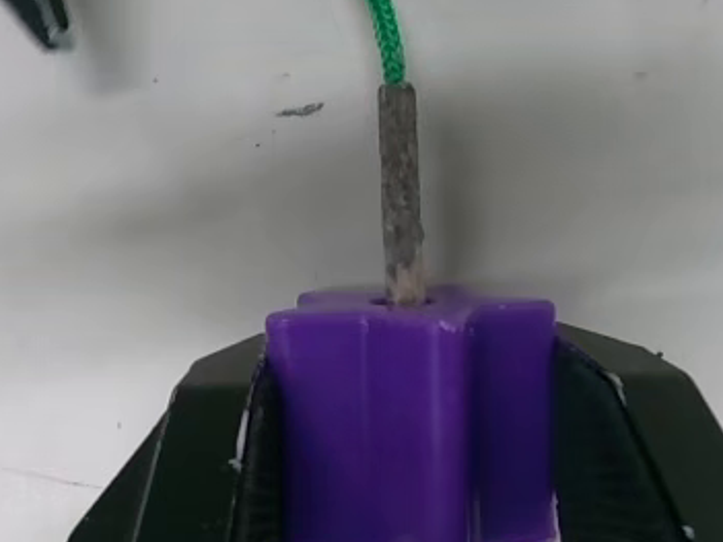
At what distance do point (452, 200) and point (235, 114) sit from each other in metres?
0.031

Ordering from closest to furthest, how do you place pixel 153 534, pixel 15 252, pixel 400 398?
pixel 153 534, pixel 400 398, pixel 15 252

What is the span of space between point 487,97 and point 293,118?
0.084 ft

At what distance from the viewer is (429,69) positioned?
0.352 feet

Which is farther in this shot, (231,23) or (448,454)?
(231,23)

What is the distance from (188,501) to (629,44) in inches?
3.30

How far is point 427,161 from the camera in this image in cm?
10.7

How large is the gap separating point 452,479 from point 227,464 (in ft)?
0.082

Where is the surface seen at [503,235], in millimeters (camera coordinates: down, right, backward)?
(-5, 19, -107)

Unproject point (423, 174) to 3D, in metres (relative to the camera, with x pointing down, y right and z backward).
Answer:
(-0.013, 0.008, -0.107)

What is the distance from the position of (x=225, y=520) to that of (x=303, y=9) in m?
0.070

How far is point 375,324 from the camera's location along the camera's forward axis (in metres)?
0.084

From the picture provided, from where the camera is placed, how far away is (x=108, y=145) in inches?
4.18

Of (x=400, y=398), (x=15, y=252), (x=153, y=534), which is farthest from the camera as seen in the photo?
(x=15, y=252)

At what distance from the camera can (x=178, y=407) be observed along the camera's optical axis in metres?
0.072

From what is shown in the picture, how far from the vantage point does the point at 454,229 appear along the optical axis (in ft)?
0.350

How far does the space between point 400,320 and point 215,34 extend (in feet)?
0.162

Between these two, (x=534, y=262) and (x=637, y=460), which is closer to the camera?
(x=637, y=460)

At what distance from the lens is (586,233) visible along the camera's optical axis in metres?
0.109

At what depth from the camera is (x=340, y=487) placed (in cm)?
8.5

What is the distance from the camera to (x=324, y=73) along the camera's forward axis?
0.351 ft

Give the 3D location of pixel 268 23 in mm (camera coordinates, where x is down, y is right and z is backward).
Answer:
(-33, -12, -107)

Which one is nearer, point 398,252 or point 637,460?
point 637,460
